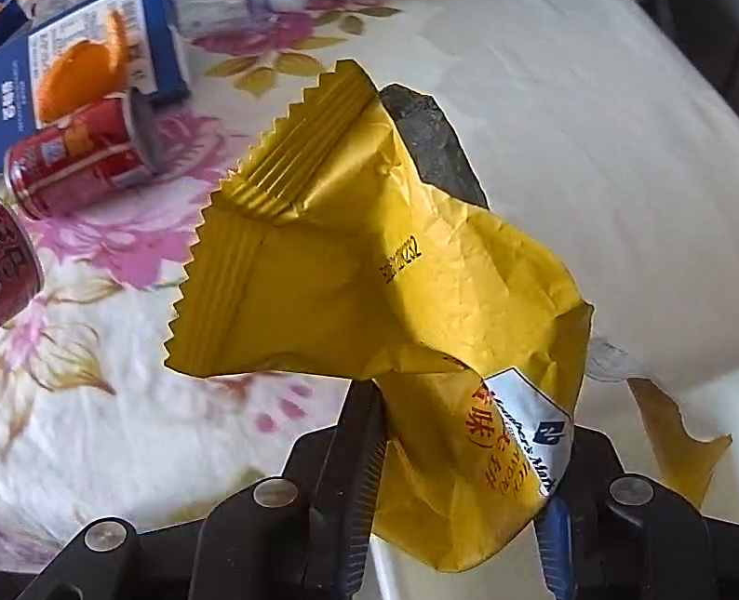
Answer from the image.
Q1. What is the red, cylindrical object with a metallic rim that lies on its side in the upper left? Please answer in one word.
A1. Can

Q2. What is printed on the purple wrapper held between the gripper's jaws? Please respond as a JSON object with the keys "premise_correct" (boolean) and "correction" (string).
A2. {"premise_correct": false, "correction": "The wrapper held between the jaws is yellow, not purple; it bears red Chinese characters and a white label area."}

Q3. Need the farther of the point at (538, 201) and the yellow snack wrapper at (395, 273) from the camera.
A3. the point at (538, 201)

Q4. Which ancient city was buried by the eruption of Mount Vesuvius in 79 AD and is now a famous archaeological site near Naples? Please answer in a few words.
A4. The Roman city of Pompeii

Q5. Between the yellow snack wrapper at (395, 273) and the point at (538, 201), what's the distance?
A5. 6.6 inches

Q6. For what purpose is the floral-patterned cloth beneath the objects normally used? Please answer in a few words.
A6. Covering and protecting a table

